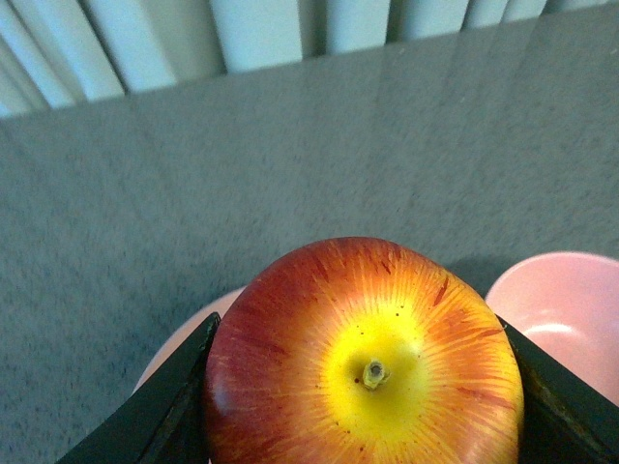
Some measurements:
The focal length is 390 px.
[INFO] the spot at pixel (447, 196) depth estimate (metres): 0.336
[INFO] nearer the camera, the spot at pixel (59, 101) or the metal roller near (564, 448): metal roller not found
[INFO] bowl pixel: (566, 314)
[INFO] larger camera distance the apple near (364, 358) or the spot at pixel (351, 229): spot at pixel (351, 229)
